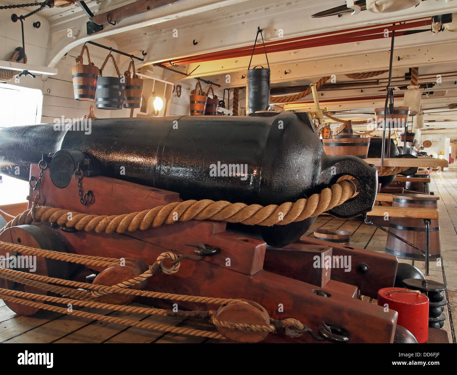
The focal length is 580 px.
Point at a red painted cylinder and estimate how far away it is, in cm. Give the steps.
Pixel: (407, 309)
Edge pixels: (386, 287), (427, 339)
Size in the image = √((427 − 386)² + (339 − 287)²) = 66 px
True size ≈ 31.6 cm
Distance from the camera = focal length × true size / size in the image = 580 × 31.6 / 66 = 277.7 cm
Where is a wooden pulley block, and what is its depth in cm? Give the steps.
Pixel: (243, 317)
Edge pixels: (216, 316), (268, 324)
Size in the image = √((268 − 216)² + (324 − 316)²) = 53 px
True size ≈ 23.8 cm
Distance from the camera = focal length × true size / size in the image = 580 × 23.8 / 53 = 260.5 cm
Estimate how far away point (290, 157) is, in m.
2.779
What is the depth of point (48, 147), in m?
3.247
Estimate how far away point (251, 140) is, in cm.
280.8
